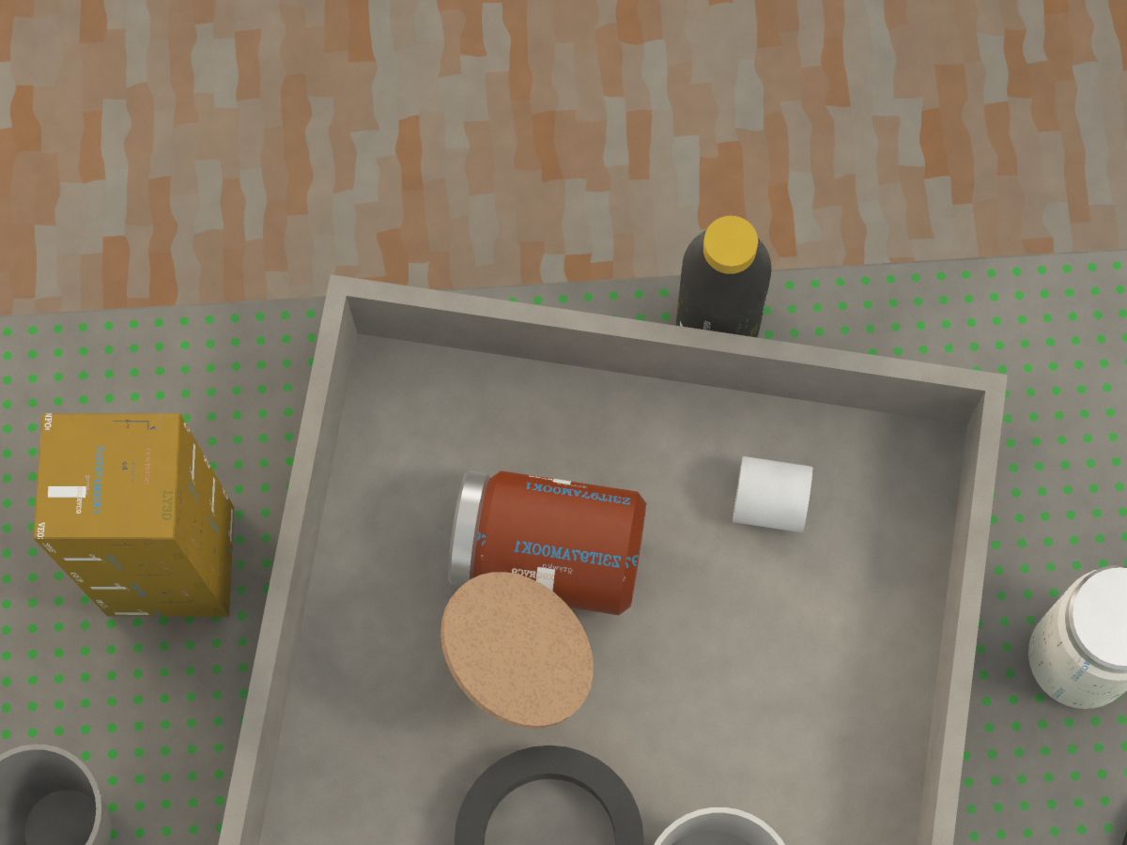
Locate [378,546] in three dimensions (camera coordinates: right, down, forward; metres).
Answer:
(-0.111, 0.075, 1.480)

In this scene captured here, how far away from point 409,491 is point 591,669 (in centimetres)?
17.2

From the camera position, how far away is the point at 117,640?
146.9 centimetres

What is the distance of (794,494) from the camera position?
1.45m

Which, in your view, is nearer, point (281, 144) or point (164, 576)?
point (164, 576)

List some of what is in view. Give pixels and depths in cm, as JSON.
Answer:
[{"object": "bottle", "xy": [724, 279], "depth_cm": 139.4}, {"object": "box", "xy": [134, 514], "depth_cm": 127.9}]

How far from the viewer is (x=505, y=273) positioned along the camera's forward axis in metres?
2.50

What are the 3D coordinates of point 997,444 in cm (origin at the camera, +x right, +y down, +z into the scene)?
(25.0, 1.3, 141.8)

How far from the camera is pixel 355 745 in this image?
4.747ft

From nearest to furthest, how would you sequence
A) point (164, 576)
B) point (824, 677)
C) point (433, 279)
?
point (164, 576) < point (824, 677) < point (433, 279)

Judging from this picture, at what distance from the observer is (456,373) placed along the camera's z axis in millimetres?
1509

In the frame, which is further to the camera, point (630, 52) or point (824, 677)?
point (630, 52)

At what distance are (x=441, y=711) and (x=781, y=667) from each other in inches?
7.97

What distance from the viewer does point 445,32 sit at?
2574mm

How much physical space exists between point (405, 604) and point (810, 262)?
44.07 inches

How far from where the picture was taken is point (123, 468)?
4.219ft

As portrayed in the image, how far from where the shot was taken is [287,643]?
1.43 meters

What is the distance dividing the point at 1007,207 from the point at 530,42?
20.54 inches
